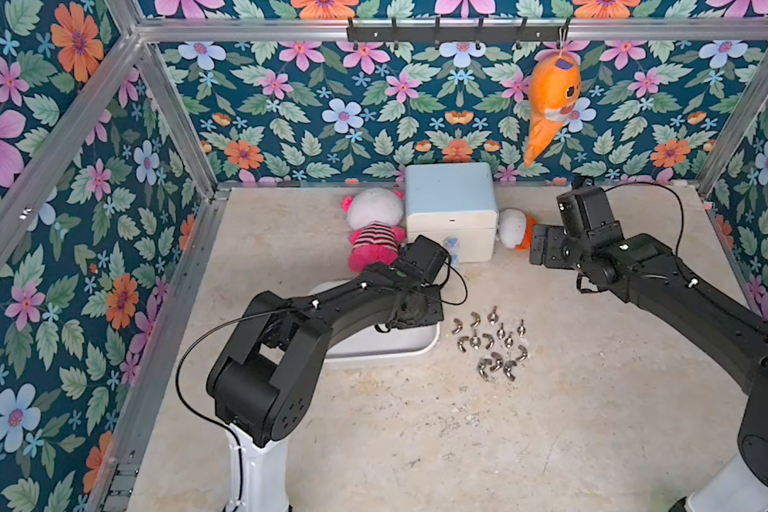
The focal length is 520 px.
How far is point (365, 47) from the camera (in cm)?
99.8
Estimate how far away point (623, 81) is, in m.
1.06
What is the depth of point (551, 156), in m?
1.21
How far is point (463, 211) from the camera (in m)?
0.97
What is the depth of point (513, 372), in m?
0.93
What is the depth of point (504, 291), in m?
1.05
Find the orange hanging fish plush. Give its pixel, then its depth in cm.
(556, 74), 93.5 cm
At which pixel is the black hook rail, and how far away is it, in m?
(523, 35), 0.934 m
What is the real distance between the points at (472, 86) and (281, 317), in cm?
69.3
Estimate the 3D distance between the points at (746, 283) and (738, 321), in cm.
70.4
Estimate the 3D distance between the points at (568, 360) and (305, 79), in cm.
75.1
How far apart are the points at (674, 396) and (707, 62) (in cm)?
64.6
